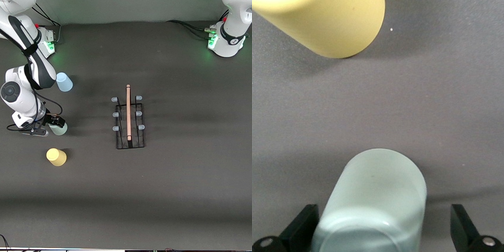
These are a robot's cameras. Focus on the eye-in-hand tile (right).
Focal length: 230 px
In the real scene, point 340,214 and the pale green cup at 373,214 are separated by 0.016 meters, point to point.
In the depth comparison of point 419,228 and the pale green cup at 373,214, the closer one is the pale green cup at 373,214.
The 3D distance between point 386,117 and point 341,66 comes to 0.054 meters.
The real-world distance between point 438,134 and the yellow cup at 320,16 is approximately 0.119 meters.
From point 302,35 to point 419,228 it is 0.130 meters.
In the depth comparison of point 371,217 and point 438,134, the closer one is point 371,217.
